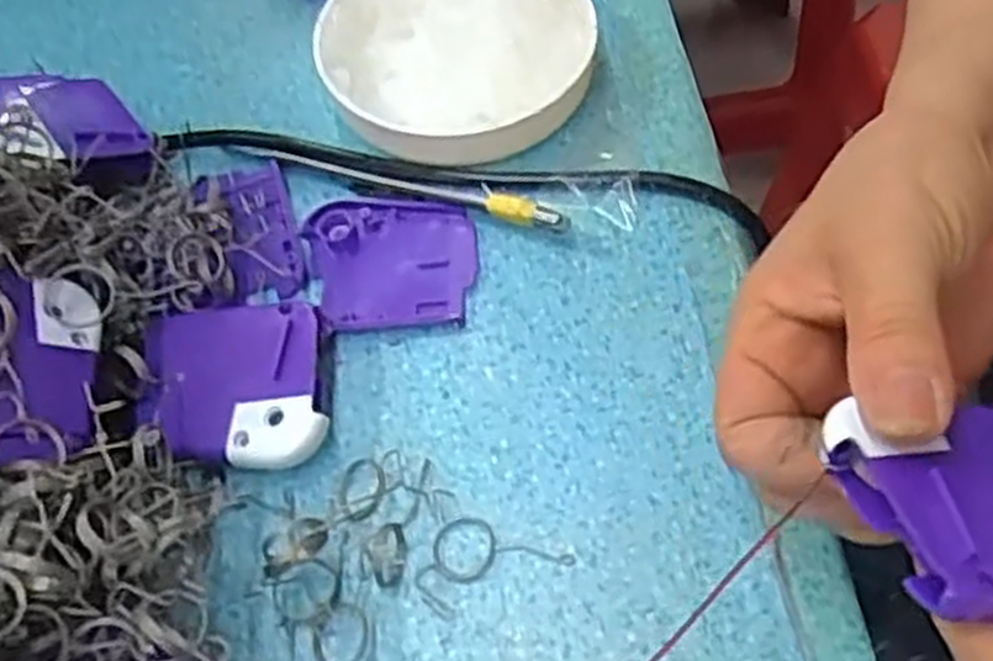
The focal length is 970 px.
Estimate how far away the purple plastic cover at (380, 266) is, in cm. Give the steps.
Endpoints: (309, 264), (479, 264)
Actual size ≈ 6.0 cm
Size in the image = 479 − 309 = 170 px
Distance = focal length × actual size ÷ size in the image = 970 × 6.0 ÷ 170 = 34.2 cm
